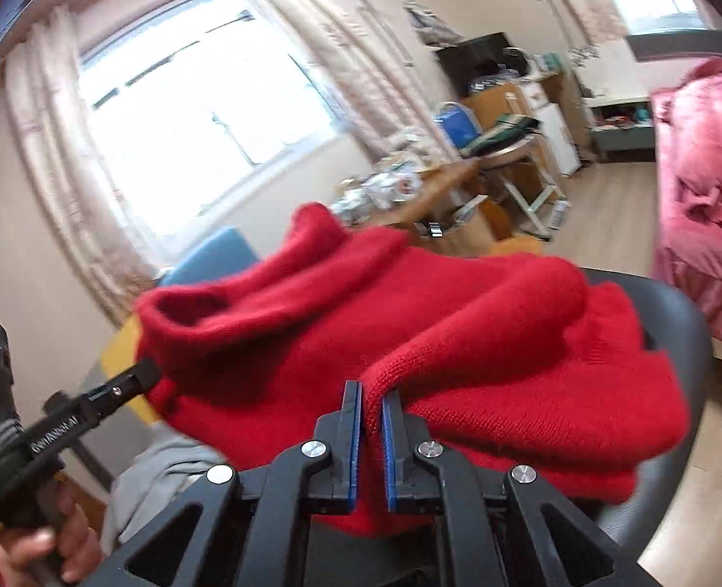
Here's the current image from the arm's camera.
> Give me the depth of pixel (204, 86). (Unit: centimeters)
113 centimeters
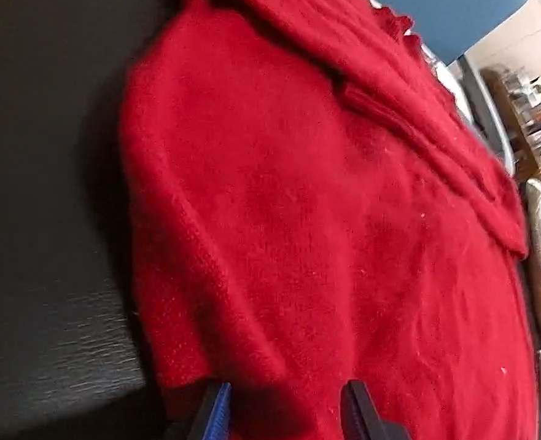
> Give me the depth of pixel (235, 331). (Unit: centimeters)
13 centimeters
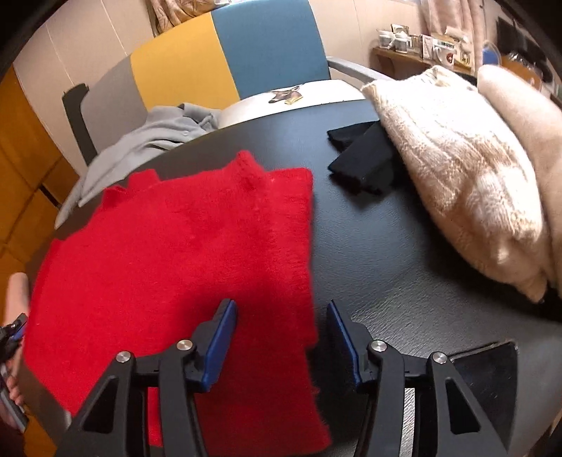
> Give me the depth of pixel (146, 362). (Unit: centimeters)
7 centimeters
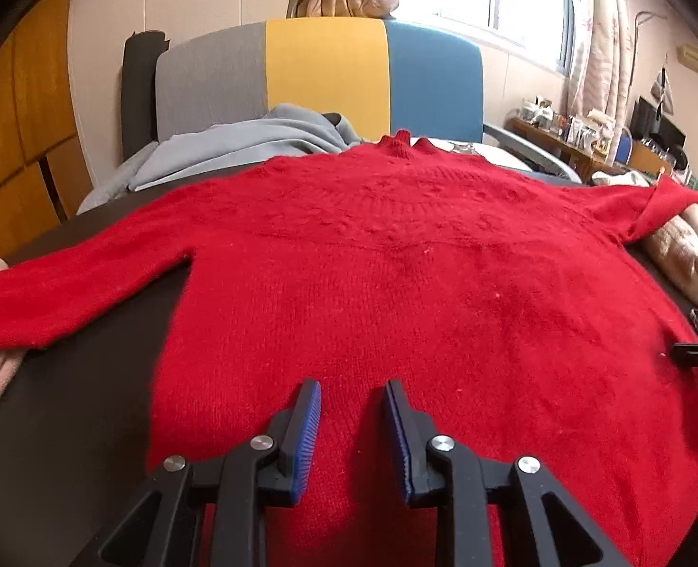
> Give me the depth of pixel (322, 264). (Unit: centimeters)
19 centimeters
